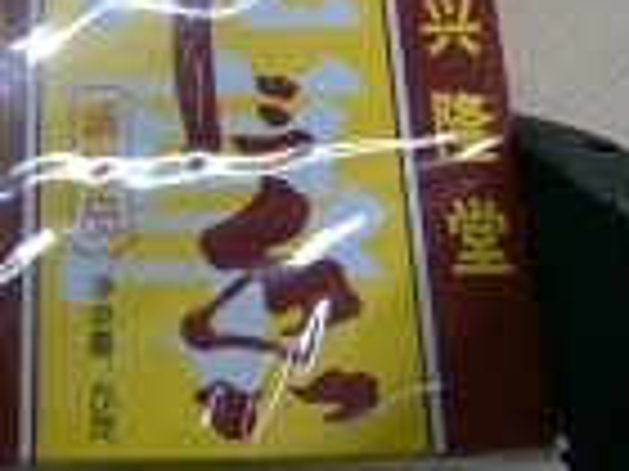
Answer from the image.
How far from the camera would you say point column 451, row 419 is? Tell me briefly. Answer: Looks like 0.082 m.
How far from the camera would you say point column 307, row 432 is? Tell me briefly. Answer: Looks like 0.080 m.
How far from the camera would you say the yellow-and-maroon box seen at column 222, row 6 is? Tell me briefly. Answer: Looks like 0.086 m.
How far from the camera would you say point column 226, row 105 is? Tell me briefly. Answer: Looks like 0.084 m.
